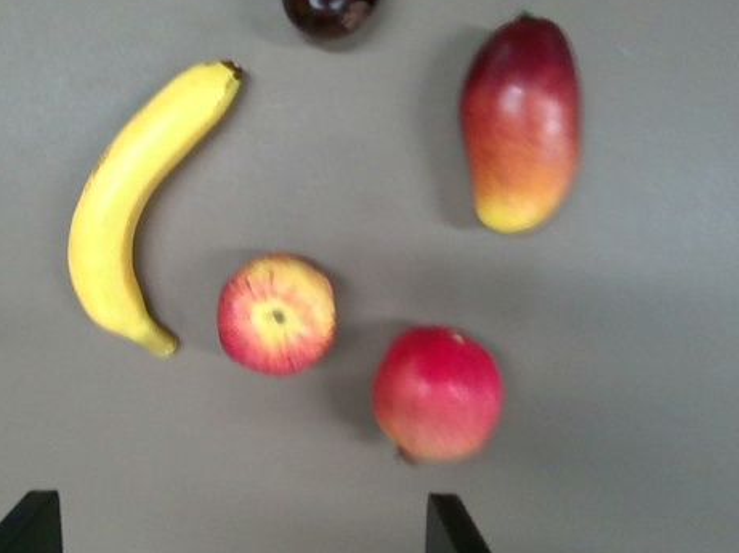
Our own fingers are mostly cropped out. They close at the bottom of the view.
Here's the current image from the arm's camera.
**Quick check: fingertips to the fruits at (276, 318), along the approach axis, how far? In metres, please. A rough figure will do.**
0.20 m

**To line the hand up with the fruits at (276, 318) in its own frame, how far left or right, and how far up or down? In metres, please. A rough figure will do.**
0.01 m right, 0.03 m up

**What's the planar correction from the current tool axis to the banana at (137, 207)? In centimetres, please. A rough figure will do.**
8 cm left, 9 cm up

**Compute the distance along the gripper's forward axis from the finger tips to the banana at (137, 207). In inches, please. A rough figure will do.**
9 in

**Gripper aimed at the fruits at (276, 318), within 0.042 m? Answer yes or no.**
yes

